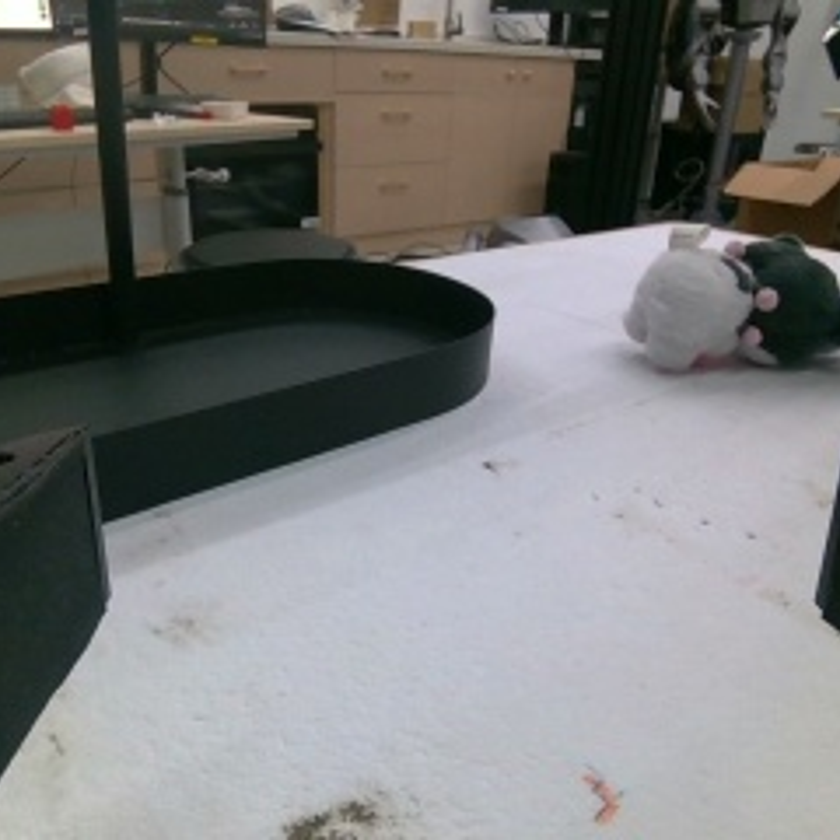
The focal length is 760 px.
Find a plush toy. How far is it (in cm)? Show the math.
Position in the image: (747, 302)
Edges: (771, 239), (771, 365)
Span in pixels = 365 − 239 = 126 px
Physical span ≈ 6.1 cm
Distance from the camera = focal length × physical span / span in pixels = 760 × 6.1 / 126 = 36.8 cm
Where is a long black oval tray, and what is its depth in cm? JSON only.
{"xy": [222, 372], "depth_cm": 34.6}
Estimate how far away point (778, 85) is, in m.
3.40
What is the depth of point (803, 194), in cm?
205.0
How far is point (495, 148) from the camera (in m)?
3.37
